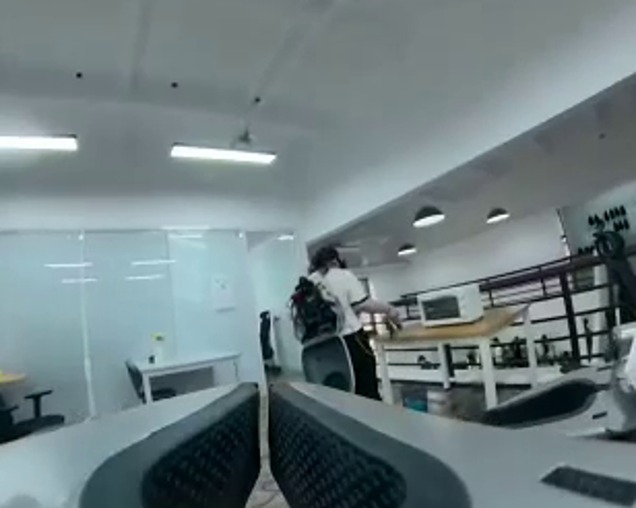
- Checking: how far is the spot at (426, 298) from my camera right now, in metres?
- About 2.493 metres.
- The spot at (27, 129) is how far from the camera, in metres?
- About 2.514 metres.
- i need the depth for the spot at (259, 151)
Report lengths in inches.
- About 132.5 inches.
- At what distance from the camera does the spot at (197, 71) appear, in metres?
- About 2.870 metres.
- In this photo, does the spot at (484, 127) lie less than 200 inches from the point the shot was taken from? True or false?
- True.
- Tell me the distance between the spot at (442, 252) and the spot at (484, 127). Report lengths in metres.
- About 5.698 metres.
